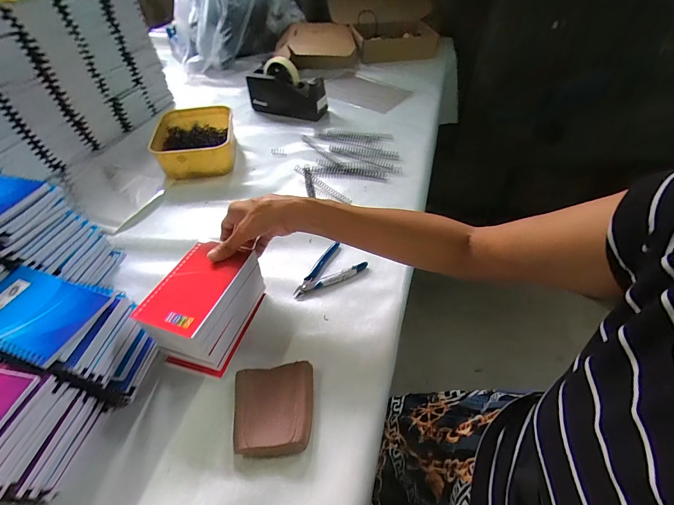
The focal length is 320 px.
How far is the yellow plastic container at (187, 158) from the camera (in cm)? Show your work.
Endpoints: (148, 145), (236, 144)
Actual span ≈ 19.8 cm
Apparent span = √((236 - 148)² + (145 - 144)²) = 88 px
Distance = focal length · actual span / apparent span = 320 · 19.8 / 88 = 72.0 cm
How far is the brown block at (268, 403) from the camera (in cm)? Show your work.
Endpoints: (273, 367), (273, 458)
Actual span ≈ 10.0 cm
Apparent span = 458 - 367 = 91 px
Distance = focal length · actual span / apparent span = 320 · 10.0 / 91 = 35.2 cm
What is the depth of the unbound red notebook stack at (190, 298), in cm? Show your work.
Endpoints: (248, 250), (186, 362)
Actual span ≈ 16.3 cm
Apparent span = √((248 - 186)² + (362 - 250)²) = 128 px
Distance = focal length · actual span / apparent span = 320 · 16.3 / 128 = 40.8 cm
